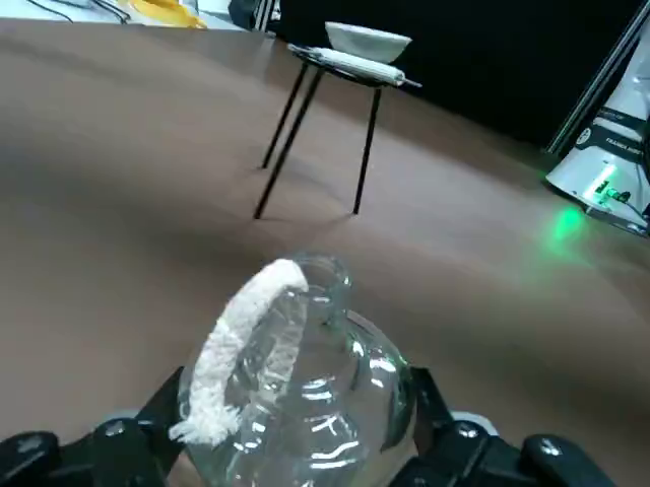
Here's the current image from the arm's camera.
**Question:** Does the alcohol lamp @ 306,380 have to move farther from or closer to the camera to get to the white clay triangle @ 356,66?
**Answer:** farther

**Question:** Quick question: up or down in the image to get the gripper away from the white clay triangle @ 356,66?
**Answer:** down

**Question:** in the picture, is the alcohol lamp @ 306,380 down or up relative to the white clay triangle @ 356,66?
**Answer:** down

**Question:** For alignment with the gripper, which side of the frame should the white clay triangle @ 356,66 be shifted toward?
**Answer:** left

